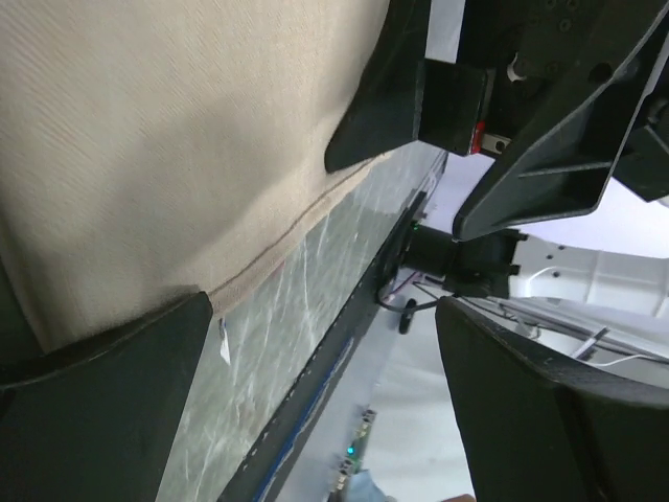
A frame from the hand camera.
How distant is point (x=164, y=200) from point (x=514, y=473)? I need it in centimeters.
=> 11.4 cm
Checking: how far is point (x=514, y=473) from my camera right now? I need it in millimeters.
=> 82 mm
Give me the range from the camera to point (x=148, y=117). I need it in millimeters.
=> 108 mm
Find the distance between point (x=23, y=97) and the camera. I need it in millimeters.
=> 79 mm
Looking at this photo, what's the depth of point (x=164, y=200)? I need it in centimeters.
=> 12.3 cm
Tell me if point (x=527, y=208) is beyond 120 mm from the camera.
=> yes
